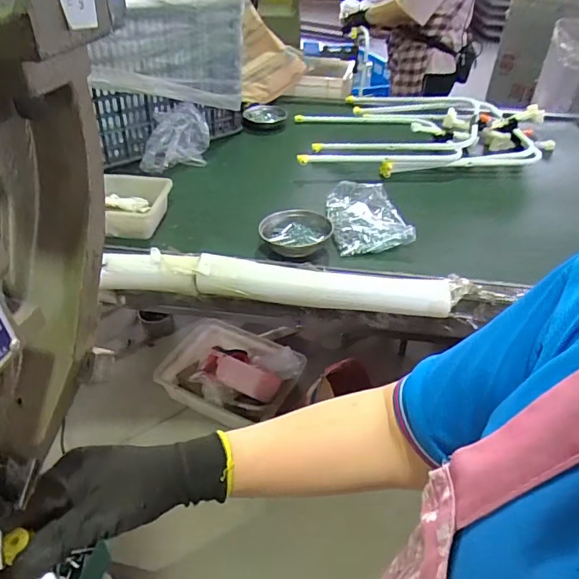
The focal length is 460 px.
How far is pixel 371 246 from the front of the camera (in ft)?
3.30

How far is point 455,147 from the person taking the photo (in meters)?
1.38

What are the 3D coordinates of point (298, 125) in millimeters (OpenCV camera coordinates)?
(34, -617, 1734)

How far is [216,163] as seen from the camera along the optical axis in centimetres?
133.0

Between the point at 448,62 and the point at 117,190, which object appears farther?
the point at 448,62

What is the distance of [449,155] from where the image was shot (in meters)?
1.36

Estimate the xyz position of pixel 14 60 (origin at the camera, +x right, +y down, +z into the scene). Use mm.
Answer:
(-109, -90, 182)

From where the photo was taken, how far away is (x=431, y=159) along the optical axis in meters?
1.36

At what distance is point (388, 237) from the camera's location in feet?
3.35

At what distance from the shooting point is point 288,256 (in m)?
0.96

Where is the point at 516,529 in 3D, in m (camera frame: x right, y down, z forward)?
(0.095, 0.101, 0.193)

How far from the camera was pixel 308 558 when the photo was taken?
48.08 inches

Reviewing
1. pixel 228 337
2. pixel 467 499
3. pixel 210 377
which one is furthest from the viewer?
pixel 228 337

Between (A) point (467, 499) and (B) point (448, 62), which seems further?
(B) point (448, 62)

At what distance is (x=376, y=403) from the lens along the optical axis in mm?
381

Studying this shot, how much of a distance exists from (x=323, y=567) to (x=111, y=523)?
110.4 centimetres

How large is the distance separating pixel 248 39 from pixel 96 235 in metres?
1.73

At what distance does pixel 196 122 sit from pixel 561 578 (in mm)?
1415

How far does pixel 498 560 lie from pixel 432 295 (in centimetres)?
72.1

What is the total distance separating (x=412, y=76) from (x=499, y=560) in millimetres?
2451

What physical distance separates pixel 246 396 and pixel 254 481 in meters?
1.32

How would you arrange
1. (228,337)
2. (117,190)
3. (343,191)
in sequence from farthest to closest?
(228,337) → (343,191) → (117,190)

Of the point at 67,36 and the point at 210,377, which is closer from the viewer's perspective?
the point at 67,36
